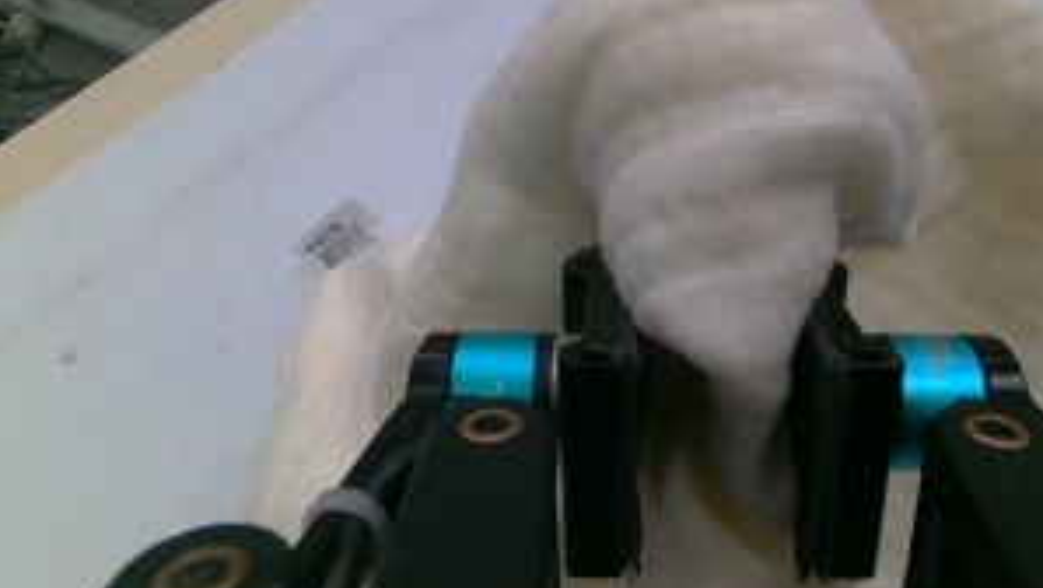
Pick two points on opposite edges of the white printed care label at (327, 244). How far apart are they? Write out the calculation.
Real size: about 2.8 cm
Edge pixels: (304, 262), (369, 213)
Size in pixels = sqrt((369 - 304)^2 + (262 - 213)^2) = 81 px
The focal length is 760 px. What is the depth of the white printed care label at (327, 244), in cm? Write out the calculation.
Distance from the camera = focal length * real size / size in pixels = 760 * 2.8 / 81 = 26.3 cm
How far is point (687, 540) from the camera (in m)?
0.093
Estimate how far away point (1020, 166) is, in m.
0.111
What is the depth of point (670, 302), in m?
0.087
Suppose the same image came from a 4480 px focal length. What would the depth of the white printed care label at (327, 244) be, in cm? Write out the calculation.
Distance from the camera = focal length * real size / size in pixels = 4480 * 2.8 / 81 = 154.9 cm
